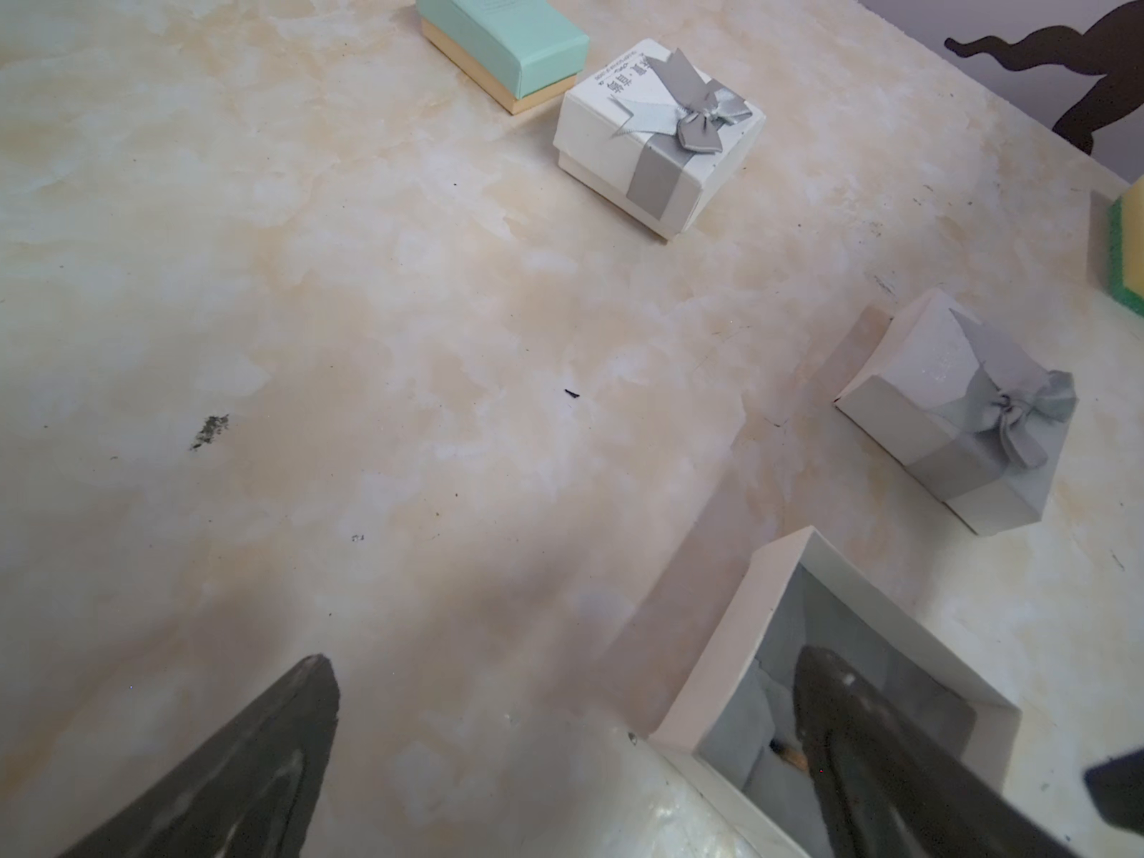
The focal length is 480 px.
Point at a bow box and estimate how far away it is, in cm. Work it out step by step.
Position in the image: (653, 144)
Endpoints: (605, 197), (695, 69)
Size in the image = sqrt((695 - 605)**2 + (197 - 69)**2) = 156 px
Actual size ~ 7.2 cm
Distance = focal length * actual size / size in the image = 480 * 7.2 / 156 = 22.2 cm
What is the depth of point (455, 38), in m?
0.252
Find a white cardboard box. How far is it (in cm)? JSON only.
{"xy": [600, 156], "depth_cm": 22.3}
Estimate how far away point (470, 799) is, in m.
0.127
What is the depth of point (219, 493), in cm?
14.7
